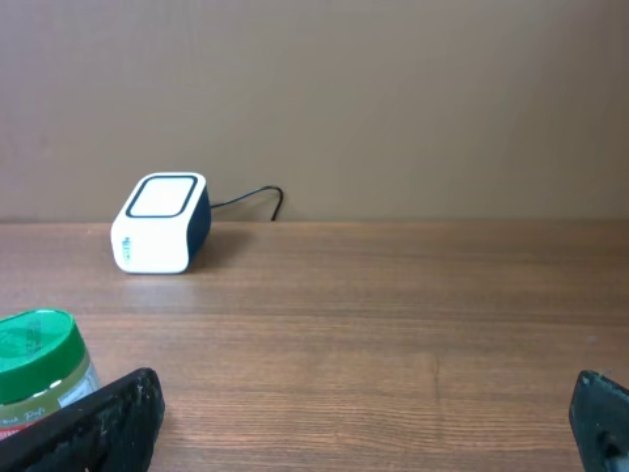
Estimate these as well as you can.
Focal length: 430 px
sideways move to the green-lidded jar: Left 20.5 cm.
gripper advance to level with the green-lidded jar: 12.1 cm.
